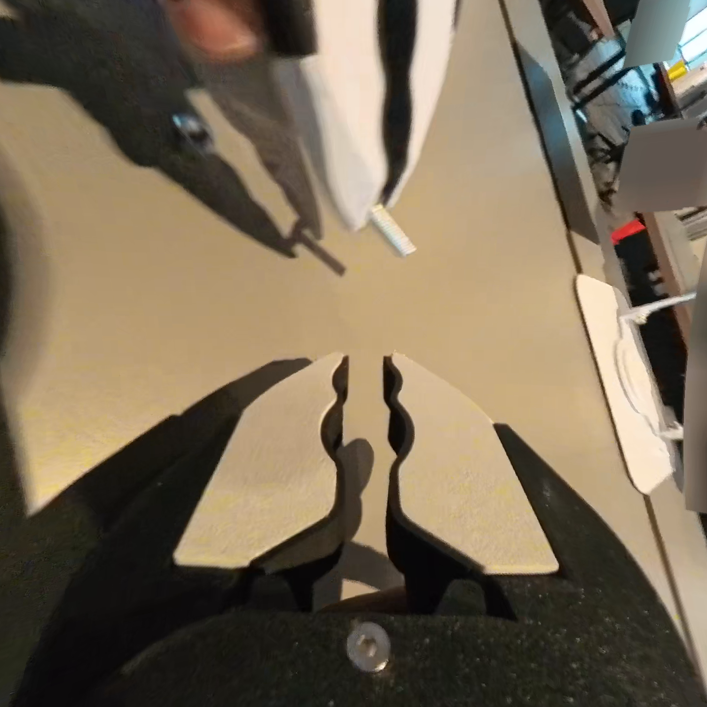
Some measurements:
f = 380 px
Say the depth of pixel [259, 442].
about 8.4 centimetres

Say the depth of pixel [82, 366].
about 11.2 centimetres

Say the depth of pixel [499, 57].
about 43.2 centimetres

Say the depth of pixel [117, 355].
about 11.8 centimetres

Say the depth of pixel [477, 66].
about 38.1 centimetres

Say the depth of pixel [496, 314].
about 27.3 centimetres

